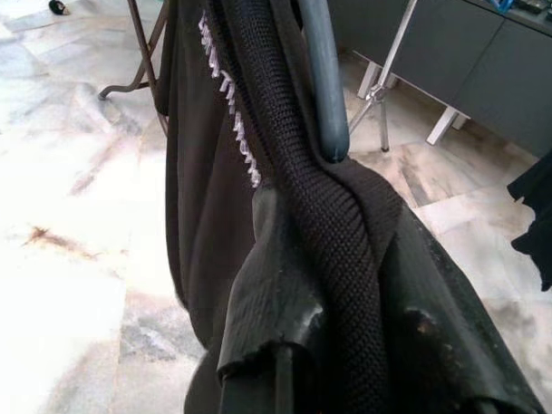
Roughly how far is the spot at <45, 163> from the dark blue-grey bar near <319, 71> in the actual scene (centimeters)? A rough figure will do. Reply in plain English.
The real-world distance between the spot at <45, 163> and the dark blue-grey bar near <319, 71> is approximately 119 cm.
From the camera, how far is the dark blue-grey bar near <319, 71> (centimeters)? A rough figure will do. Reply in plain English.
By my estimate, the dark blue-grey bar near <319, 71> is 7 cm from the camera.
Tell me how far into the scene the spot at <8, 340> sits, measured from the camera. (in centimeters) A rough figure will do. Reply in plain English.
In this image, the depth of the spot at <8, 340> is roughly 72 cm.
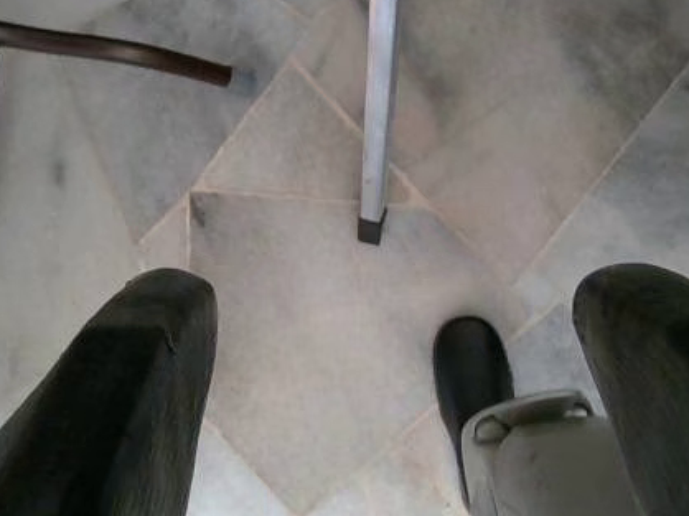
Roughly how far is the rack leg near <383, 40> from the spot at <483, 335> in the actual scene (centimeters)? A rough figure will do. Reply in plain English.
The real-world distance between the rack leg near <383, 40> and the spot at <483, 335> is approximately 30 cm.
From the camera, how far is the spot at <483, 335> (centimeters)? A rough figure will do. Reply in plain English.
By my estimate, the spot at <483, 335> is 61 cm from the camera.
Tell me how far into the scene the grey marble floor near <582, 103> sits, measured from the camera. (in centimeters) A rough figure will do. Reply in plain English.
In this image, the depth of the grey marble floor near <582, 103> is roughly 61 cm.
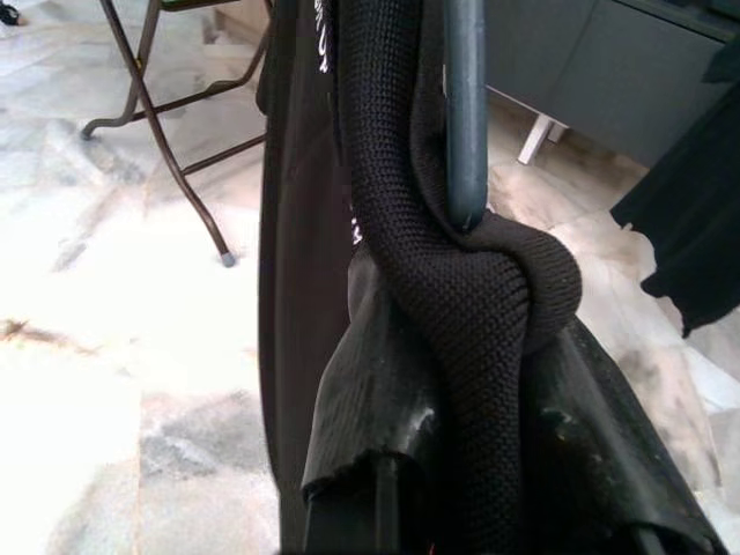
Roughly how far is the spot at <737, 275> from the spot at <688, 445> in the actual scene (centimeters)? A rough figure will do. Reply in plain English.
The real-world distance between the spot at <737, 275> and the spot at <688, 445> is approximately 34 cm.
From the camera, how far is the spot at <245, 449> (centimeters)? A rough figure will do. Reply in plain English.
By my estimate, the spot at <245, 449> is 77 cm from the camera.
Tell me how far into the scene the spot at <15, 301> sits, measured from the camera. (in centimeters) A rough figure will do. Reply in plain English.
In this image, the depth of the spot at <15, 301> is roughly 88 cm.
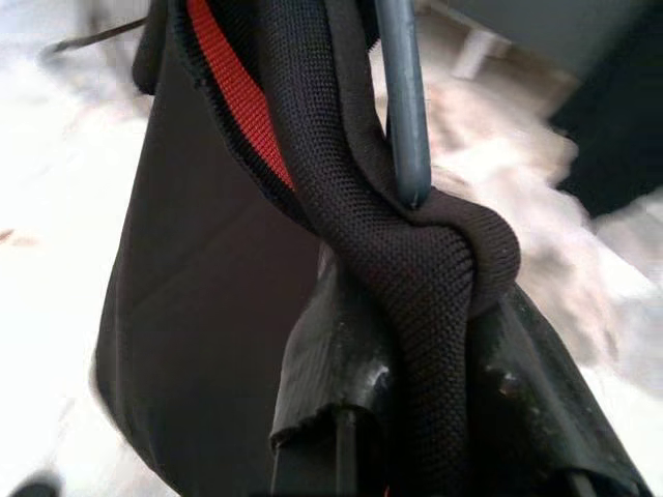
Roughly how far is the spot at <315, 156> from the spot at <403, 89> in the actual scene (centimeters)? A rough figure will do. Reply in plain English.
The real-world distance between the spot at <315, 156> and the spot at <403, 89> is approximately 2 cm.
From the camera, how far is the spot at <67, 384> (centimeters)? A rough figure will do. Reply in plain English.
By my estimate, the spot at <67, 384> is 72 cm from the camera.
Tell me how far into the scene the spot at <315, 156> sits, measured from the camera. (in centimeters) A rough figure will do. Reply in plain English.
In this image, the depth of the spot at <315, 156> is roughly 7 cm.
